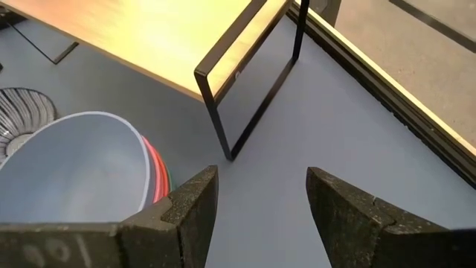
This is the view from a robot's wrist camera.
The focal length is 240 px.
### my fingertips and the bowl at [76, 174]: how far apart? (in centimeters) Leave out the unit.
24.4

